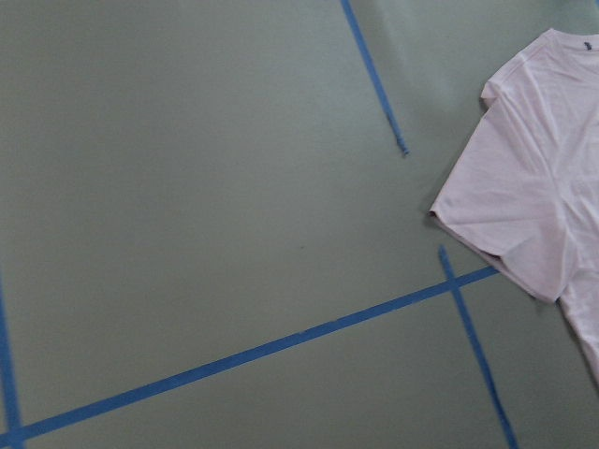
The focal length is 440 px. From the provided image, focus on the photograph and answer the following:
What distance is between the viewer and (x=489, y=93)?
1.752 feet

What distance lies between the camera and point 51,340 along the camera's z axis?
353 mm

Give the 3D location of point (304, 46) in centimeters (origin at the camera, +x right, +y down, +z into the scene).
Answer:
(0.5, -20.4, 49.1)

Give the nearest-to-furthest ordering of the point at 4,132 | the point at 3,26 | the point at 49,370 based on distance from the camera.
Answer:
1. the point at 49,370
2. the point at 4,132
3. the point at 3,26

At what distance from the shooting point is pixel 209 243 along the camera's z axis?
405mm

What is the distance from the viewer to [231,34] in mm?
474

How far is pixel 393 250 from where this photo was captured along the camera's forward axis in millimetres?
446

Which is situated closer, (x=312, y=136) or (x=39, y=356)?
(x=39, y=356)

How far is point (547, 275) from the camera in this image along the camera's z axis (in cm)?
47.5

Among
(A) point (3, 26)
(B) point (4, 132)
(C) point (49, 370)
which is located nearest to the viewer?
(C) point (49, 370)

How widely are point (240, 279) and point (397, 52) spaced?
1.080 feet

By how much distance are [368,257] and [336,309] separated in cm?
6.2

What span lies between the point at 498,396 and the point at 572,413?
0.284 ft

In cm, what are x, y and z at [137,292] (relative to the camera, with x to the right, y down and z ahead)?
(-14.2, 5.7, 37.9)

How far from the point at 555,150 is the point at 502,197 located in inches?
4.34

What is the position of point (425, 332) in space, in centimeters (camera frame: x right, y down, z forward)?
(12.3, 10.4, 42.8)

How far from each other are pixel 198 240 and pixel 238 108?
0.15 meters

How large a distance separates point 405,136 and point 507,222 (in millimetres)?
149

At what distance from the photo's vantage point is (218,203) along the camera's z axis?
41.7 centimetres

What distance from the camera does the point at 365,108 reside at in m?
0.49

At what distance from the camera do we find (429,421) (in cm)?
40.5

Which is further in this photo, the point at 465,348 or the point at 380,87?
the point at 380,87
